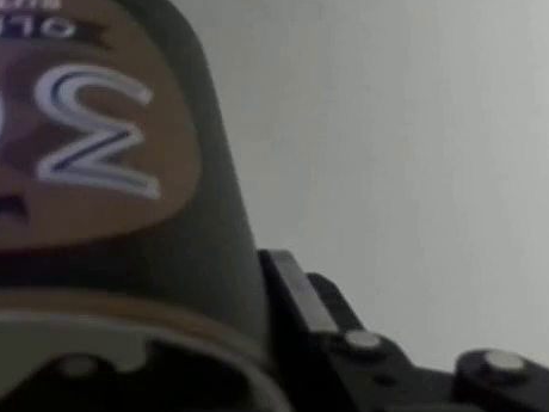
how far between the tilted dark mug at [23, 125] and the spot at [438, 202]
a: 7.2 inches
b: 10.6 inches
=> a
Can you tell how far the spot at [310, 180] is from the camera?
a: 5.3 inches
b: 10.4 inches
c: 20.4 inches
=> b
Estimate, in the real 3D scene, the distance from the spot at [53, 25] to the spot at [139, 209].
a: 4.7 inches
b: 3.3 inches
c: 2.3 inches
d: 1.6 inches
=> d
Judging from the image, how far is the spot at [324, 332] from the spot at [53, 300]?
a: 3.0 inches
b: 1.9 inches
=> b
Okay, the spot at [438, 202] versus the spot at [324, 332]: which one's closer to the camera?
a: the spot at [324, 332]
b: the spot at [438, 202]
=> a
How far into the scene is the spot at [442, 223], counting from the camera?
a: 2.9 inches
b: 21.7 inches
c: 5.6 inches
d: 11.1 inches
=> d
What depth does the camera see the tilted dark mug at [23, 125] at?
a: 2.9 inches
b: 4.7 inches
c: 1.8 inches
=> b
I want to know how far the spot at [310, 180] is from the spot at [442, 223].
a: 1.8 inches
b: 3.2 inches
=> a
